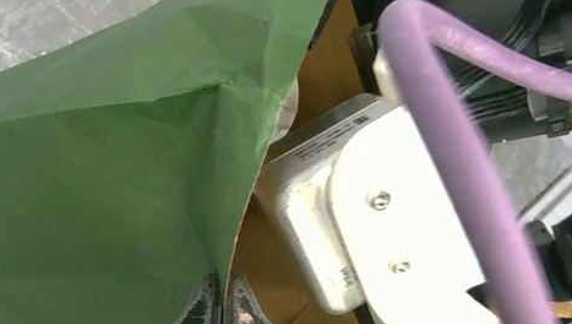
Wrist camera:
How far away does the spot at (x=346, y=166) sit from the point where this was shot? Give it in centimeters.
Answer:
11.5 centimeters
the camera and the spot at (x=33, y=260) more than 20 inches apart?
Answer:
no
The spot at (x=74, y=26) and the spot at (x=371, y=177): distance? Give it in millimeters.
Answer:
405 millimeters
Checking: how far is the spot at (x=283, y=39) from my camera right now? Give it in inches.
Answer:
5.0 inches
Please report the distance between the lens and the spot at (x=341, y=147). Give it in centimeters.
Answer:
12.0 centimeters
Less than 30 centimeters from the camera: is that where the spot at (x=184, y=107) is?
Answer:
yes
